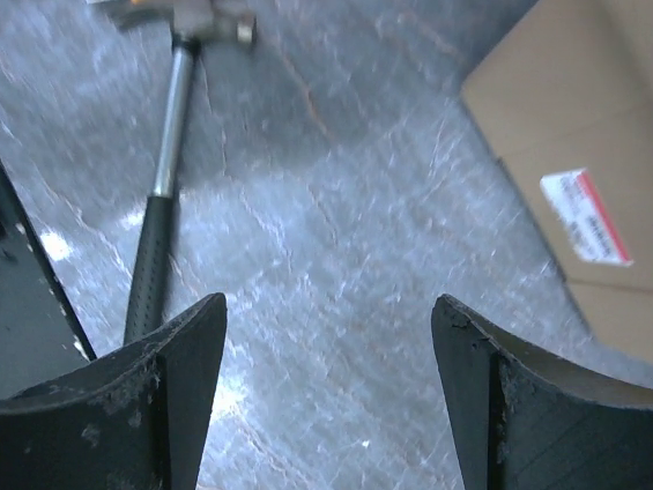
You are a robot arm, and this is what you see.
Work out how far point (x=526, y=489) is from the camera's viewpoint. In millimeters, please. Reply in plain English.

The distance from the camera to point (x=526, y=489) is 79 millimeters.

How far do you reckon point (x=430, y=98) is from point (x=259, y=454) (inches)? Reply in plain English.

The estimated distance from point (x=259, y=454) to point (x=430, y=98) is 9.8 inches.

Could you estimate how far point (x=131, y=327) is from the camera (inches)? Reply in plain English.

Point (x=131, y=327) is at a depth of 10.2 inches.

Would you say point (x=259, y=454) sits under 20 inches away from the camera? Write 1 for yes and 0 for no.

1

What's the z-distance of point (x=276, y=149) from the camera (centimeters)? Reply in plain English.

Relative to the camera, point (x=276, y=149) sits at a depth of 28.2 centimeters.

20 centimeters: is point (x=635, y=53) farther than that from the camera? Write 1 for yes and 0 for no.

0

